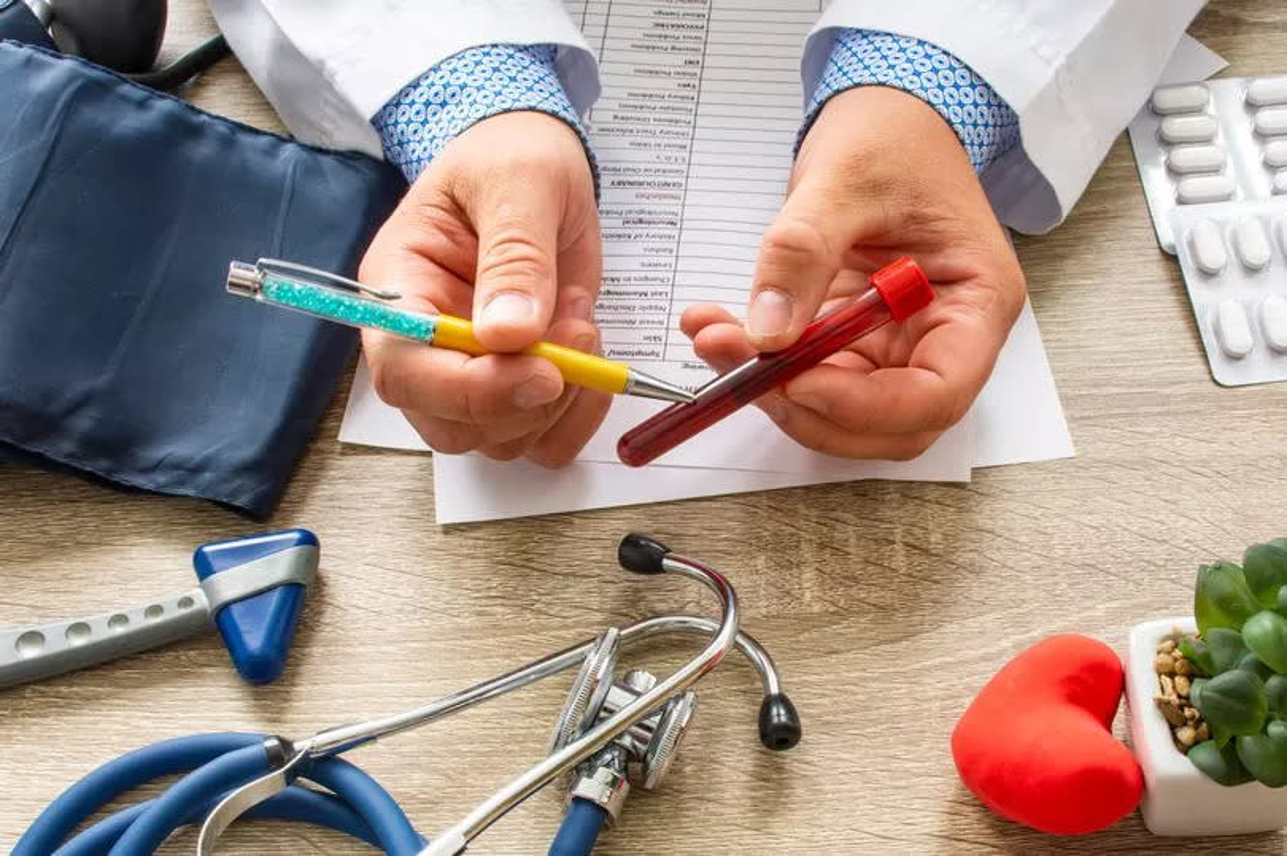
The silver pen clip at 266,267 lies at a distance from the stethoscope chest piece at 588,690 of about 6 inches.
Going straight from the yellow pen at 421,326 to the red heart figurine at 1051,740 covers 9 inches.
The camera is separated from the yellow pen at 421,326 by 23 inches.
The distance between the lens and the blood collection tube at 782,364 is 23 inches.
Along the camera's viewing axis, the silver pen clip at 266,267 is 22 inches out.
